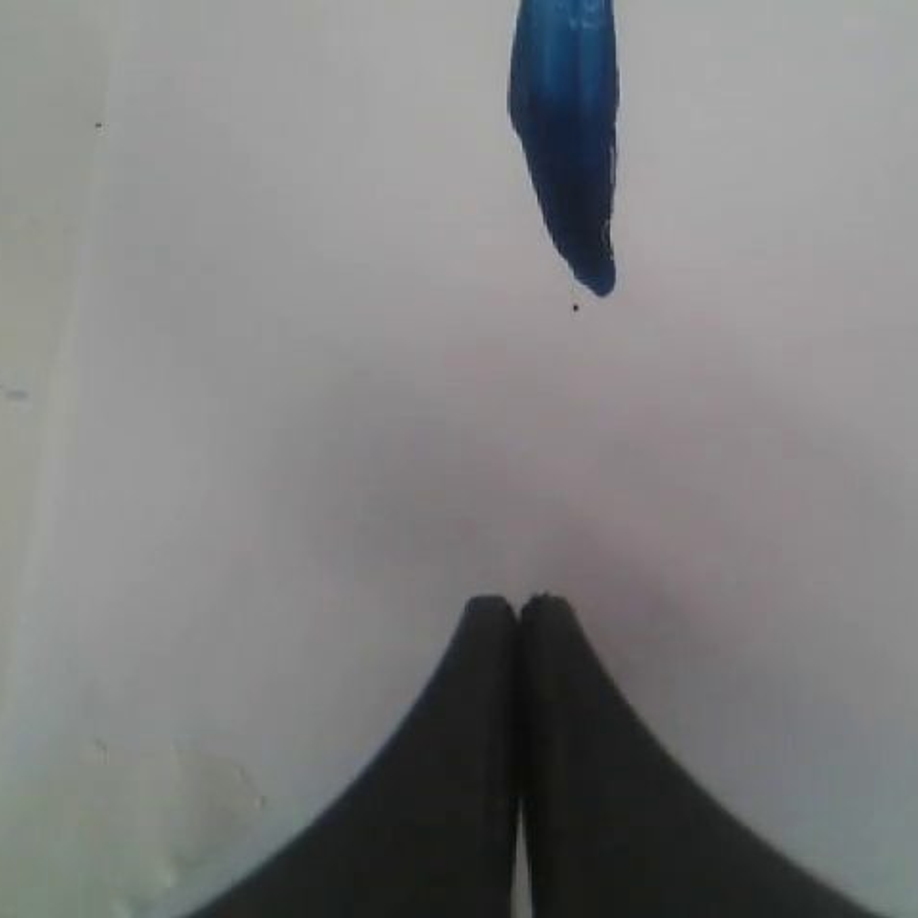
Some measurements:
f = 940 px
For the fingertips to be even with the stroke located at (x=568, y=127), the arm must advance 7 centimetres.
In the wrist camera image, the vertical offset of the stroke located at (x=568, y=127) from the gripper's pointing line is 6 centimetres up.
Measured sideways from the fingers, the position of the stroke located at (x=568, y=127) is 1 centimetre right.
